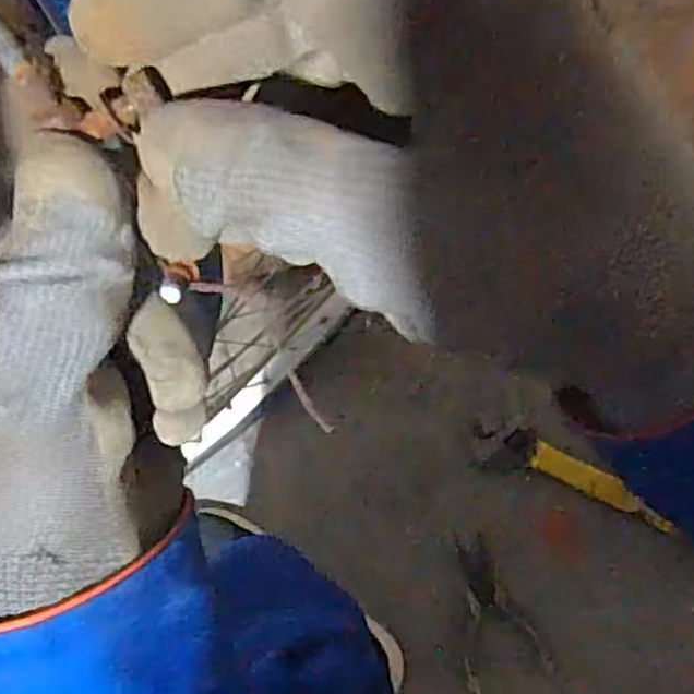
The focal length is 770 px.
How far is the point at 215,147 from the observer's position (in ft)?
0.54

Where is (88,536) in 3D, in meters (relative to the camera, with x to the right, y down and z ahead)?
(-0.060, 0.045, 0.181)

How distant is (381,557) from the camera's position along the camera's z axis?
0.77 meters

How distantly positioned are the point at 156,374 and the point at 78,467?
0.099 feet

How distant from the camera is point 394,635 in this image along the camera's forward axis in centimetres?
75.7

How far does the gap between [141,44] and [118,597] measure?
0.13 meters

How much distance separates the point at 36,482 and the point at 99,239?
0.06 metres

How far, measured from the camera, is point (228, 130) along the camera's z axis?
16.3 cm

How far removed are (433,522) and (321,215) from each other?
0.65 metres

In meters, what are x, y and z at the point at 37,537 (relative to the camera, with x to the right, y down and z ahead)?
(-0.069, 0.044, 0.174)

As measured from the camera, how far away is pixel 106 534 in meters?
0.18

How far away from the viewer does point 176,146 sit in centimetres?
16.9

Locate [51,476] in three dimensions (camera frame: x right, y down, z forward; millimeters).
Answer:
(-65, 30, 173)

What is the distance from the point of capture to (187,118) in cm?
16.7

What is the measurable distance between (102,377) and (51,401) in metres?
0.01

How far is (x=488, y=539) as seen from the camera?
29.62 inches

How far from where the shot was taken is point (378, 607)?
30.16 inches

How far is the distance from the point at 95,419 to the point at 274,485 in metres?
0.64
